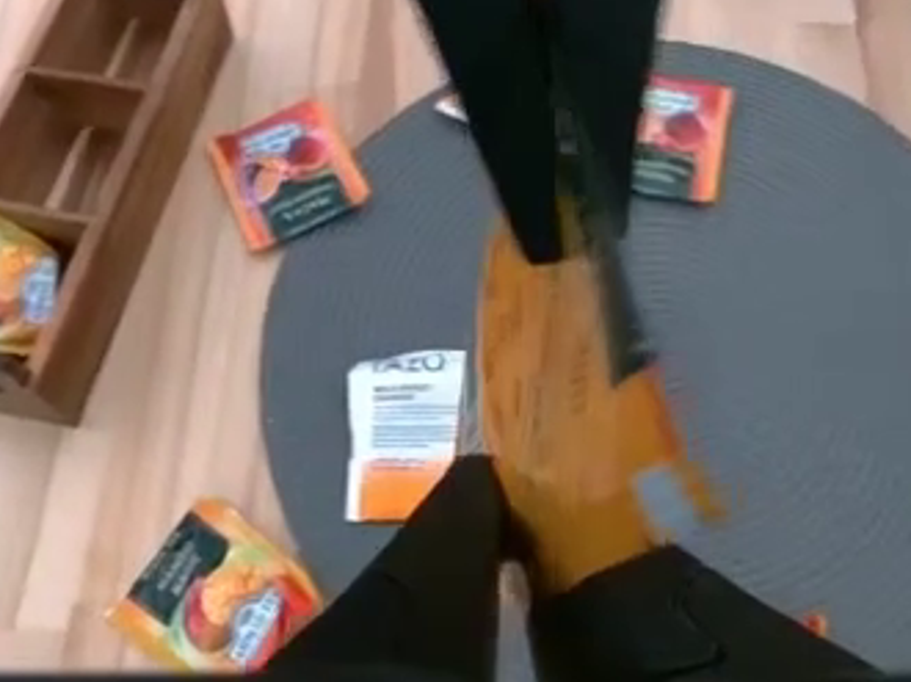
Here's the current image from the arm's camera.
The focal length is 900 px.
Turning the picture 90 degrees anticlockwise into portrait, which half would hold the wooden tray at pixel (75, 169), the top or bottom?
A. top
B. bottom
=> B. bottom
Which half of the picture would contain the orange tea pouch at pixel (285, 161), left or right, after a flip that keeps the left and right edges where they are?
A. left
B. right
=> A. left
